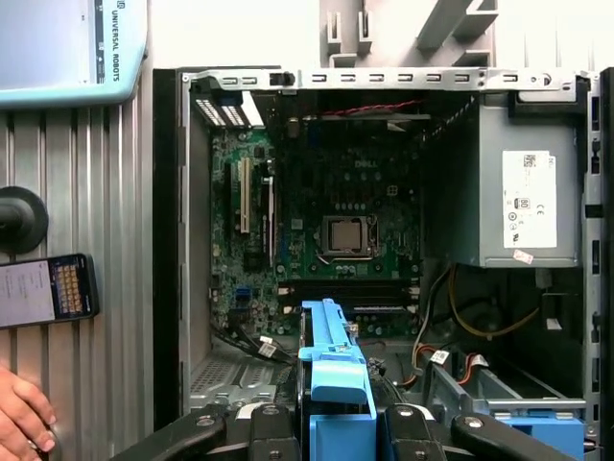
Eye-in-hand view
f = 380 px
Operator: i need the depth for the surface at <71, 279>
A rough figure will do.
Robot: 45cm.
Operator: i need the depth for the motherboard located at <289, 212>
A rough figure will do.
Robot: 45cm.
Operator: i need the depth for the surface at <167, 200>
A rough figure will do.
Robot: 29cm.
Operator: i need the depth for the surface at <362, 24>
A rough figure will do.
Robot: 43cm.
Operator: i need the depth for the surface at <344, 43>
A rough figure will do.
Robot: 45cm.
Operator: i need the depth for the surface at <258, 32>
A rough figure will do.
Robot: 46cm.
